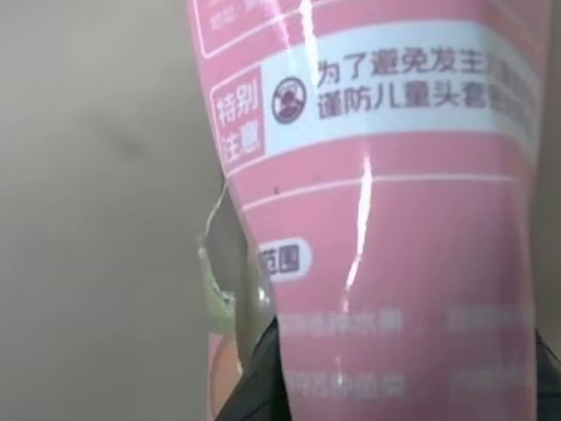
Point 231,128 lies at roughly 2.8 in from the camera.
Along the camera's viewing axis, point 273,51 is 2.6 in out.
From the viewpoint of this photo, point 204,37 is 3.0 in away.
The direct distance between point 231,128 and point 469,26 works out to 1.1 in.
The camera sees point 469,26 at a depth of 2.3 in.
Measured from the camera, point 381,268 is 2.2 in away.
